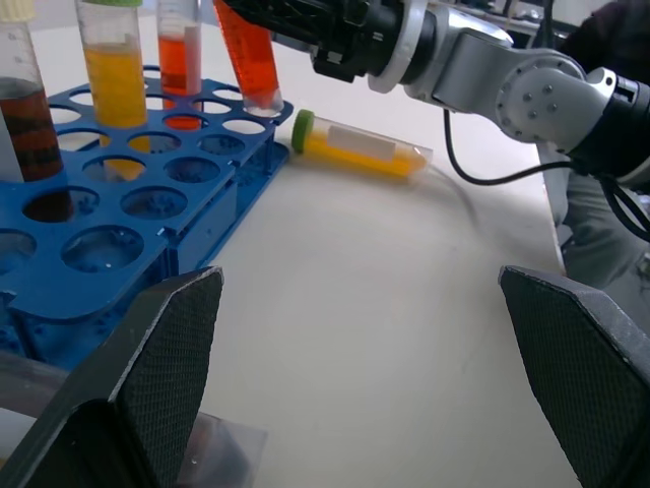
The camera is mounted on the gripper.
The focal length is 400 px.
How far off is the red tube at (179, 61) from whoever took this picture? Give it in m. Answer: Approx. 0.286m.
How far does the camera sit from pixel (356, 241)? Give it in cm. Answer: Approx. 26.4cm.
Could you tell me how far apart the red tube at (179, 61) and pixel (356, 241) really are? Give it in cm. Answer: Approx. 18.2cm.
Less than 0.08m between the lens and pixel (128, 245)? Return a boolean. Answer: False
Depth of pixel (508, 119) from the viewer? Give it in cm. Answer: Approx. 27.0cm.
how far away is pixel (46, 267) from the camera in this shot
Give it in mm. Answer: Approx. 145mm.
